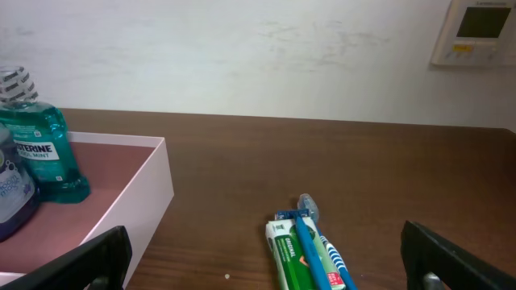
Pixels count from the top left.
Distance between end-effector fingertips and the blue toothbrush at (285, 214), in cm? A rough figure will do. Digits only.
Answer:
22
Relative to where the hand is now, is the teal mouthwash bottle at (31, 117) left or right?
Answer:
left
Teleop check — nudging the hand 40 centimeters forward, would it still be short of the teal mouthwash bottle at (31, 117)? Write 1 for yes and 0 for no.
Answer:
0
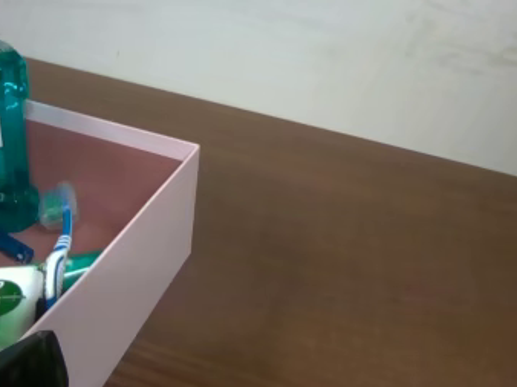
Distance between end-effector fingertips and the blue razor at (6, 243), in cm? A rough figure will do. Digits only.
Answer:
32
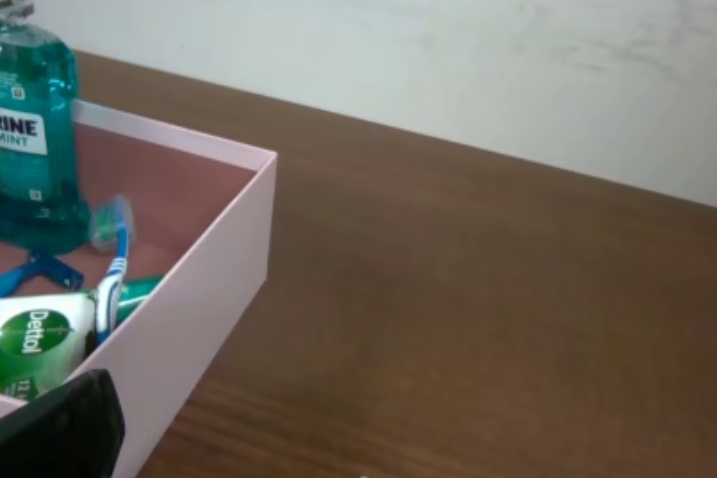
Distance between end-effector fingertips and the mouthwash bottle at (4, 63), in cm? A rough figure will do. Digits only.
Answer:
30
